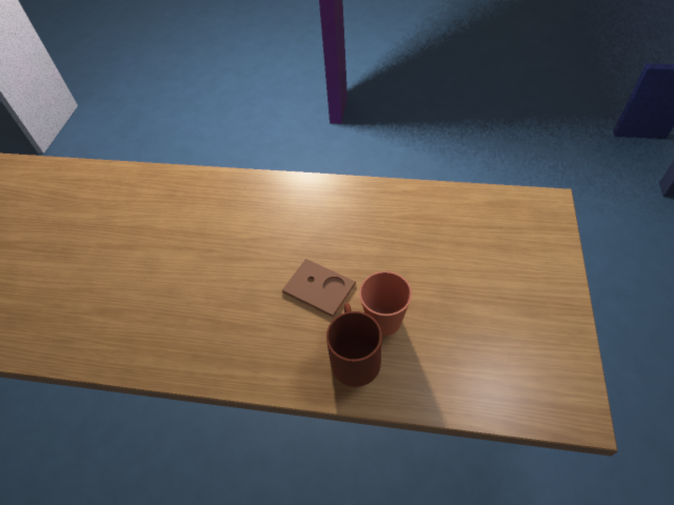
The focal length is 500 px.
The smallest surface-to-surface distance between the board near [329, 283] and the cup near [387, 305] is 5 cm.
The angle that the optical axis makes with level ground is 53°.
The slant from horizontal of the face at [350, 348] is 1°.
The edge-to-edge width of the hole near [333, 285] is 4 cm.
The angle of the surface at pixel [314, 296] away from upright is 90°.
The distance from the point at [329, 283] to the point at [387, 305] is 12 cm.
